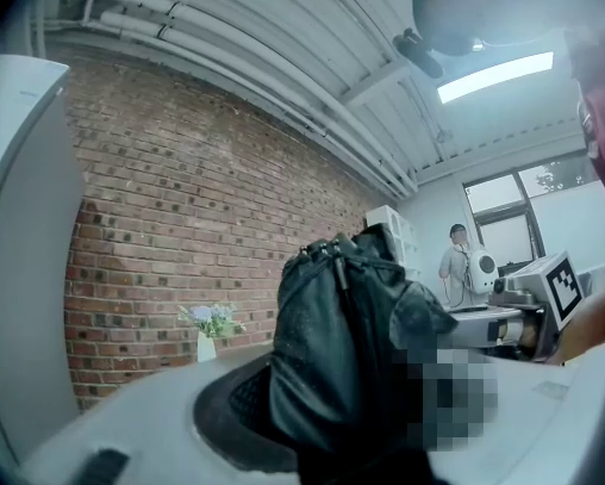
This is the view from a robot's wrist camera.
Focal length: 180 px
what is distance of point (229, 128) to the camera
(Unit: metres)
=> 1.1 m
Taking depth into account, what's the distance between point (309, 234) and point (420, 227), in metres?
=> 2.1 m
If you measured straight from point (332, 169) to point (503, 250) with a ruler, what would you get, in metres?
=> 2.7 m
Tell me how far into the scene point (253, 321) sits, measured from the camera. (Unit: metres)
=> 0.9 m
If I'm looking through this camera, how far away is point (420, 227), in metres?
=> 2.4 m
